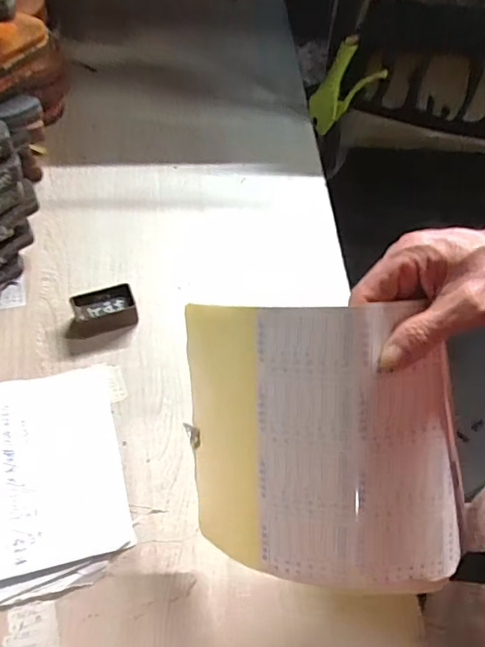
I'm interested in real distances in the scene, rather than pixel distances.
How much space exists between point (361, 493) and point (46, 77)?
61.5 centimetres

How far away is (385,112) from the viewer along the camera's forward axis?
751mm

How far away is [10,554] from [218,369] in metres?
0.262

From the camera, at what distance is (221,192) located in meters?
0.697

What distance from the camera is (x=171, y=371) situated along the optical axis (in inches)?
21.93

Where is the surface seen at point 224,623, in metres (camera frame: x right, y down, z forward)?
(-0.018, 0.275, 0.430)

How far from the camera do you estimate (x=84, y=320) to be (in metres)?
0.555

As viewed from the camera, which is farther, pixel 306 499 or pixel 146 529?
pixel 146 529

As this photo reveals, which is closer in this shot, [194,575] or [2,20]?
[194,575]

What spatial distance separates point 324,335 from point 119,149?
56.2 centimetres

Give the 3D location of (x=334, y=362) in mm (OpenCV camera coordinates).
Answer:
(59, 29, 335)

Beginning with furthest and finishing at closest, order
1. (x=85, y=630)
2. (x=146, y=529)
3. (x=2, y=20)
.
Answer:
(x=2, y=20) > (x=146, y=529) > (x=85, y=630)

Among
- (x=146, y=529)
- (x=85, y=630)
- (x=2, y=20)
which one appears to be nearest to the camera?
(x=85, y=630)

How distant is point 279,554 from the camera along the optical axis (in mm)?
357

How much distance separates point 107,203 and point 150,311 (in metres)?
0.172

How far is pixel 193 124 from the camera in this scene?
0.757 meters

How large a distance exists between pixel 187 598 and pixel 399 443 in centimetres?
25.3

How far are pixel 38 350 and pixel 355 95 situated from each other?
531 mm

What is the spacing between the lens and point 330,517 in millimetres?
346

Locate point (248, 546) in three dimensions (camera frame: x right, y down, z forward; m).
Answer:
(0.003, 0.176, 0.377)

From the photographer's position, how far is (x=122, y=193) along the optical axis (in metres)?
0.682

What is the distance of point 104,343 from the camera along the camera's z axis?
0.564 meters

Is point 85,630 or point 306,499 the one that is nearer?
point 306,499
